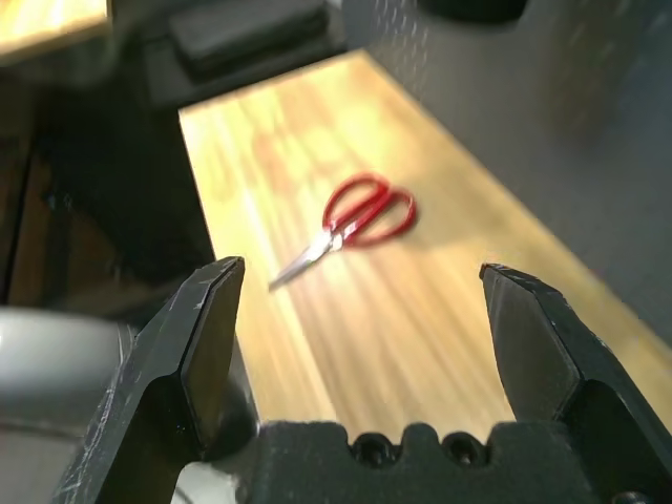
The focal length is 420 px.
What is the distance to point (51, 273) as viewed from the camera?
4.175 ft

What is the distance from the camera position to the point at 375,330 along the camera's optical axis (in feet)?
1.11

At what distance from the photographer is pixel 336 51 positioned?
0.90 m

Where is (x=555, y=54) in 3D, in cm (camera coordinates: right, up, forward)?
(16.0, 13.8, 29.3)

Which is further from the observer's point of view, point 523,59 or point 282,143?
point 282,143

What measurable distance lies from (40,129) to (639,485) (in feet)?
3.01

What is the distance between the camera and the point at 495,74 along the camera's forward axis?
0.36 meters

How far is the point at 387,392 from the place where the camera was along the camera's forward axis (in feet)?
0.99

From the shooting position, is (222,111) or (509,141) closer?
(509,141)

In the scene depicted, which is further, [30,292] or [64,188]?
[30,292]

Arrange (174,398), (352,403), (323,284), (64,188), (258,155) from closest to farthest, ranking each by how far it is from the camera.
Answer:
1. (174,398)
2. (352,403)
3. (323,284)
4. (258,155)
5. (64,188)

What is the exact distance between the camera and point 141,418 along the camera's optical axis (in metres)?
0.07

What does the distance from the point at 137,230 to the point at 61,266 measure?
19.31 inches

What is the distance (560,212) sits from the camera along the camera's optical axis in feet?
1.15

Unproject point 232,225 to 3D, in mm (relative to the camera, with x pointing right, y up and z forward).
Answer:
(-101, 26, 439)

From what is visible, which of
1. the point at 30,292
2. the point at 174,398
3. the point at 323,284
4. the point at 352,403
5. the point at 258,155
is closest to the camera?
the point at 174,398

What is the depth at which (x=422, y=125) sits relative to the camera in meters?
0.50

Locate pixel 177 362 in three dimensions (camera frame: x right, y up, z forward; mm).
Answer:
(-29, -22, 79)

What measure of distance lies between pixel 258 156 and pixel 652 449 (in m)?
0.48

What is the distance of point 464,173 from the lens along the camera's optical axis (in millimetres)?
437

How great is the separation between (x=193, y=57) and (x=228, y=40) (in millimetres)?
79

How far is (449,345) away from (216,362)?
9.96 inches

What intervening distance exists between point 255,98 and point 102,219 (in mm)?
556
